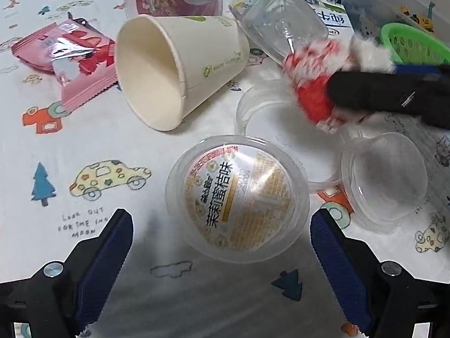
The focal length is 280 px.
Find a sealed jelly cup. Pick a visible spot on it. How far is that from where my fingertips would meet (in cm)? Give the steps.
Where the fingertips would meet: at (218, 213), depth ≈ 13.1 cm
Sealed jelly cup: at (237, 199), depth ≈ 14.0 cm
Forward = object depth - fingertip depth = 14.0 - 13.1 = 0.9 cm
Right of the fingertips ≈ 0.9 cm
Down from the fingertips ≈ -0.5 cm
Straight-line distance = √(forward² + right² + down²) = √(0.9² + 0.9² + (-0.5)²) = 1.4 cm
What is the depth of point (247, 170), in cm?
14.6
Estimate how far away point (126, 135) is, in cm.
18.9
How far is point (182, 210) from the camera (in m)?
0.132
